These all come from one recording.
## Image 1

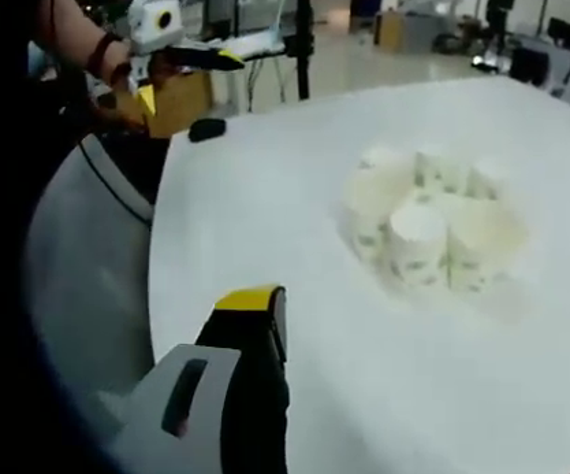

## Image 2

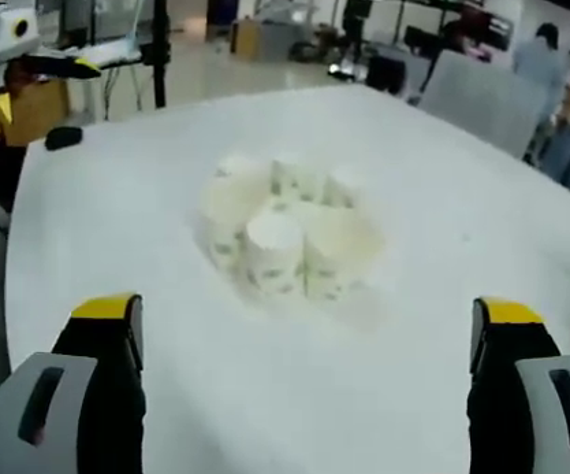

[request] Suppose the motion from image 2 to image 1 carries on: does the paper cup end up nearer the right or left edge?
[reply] right
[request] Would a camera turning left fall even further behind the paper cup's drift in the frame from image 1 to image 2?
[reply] no
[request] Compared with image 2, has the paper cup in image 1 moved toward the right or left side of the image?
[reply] right
